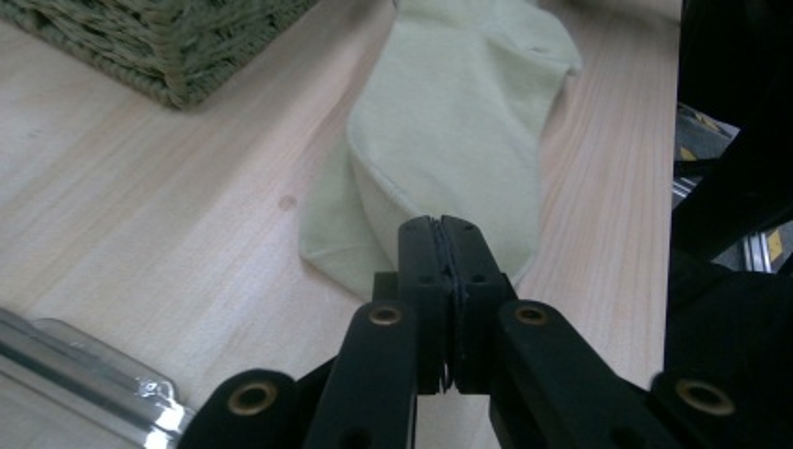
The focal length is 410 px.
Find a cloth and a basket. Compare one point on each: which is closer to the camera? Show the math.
Cloth: pixel (432, 158), depth: about 16.6 cm
Basket: pixel (173, 45), depth: about 12.8 cm
Comparison: 12.8 < 16.6
Closer: basket
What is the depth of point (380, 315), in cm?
7.0
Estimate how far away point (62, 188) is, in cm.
12.7
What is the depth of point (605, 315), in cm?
15.5
